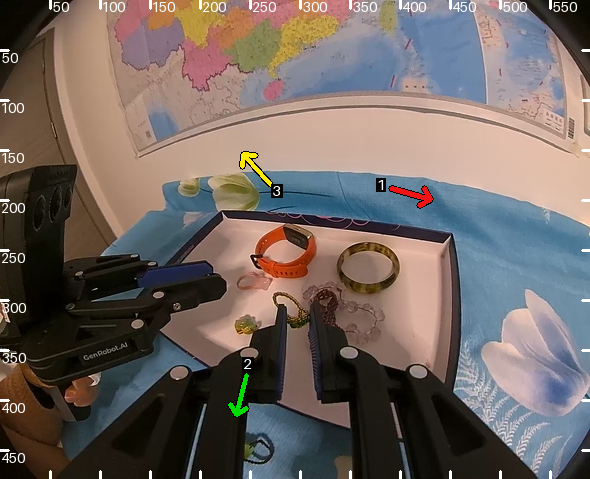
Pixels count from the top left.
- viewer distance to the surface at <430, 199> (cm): 24.1
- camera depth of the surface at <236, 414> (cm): 5.0
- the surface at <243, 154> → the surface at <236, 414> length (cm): 38.4
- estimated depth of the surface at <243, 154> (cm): 35.7
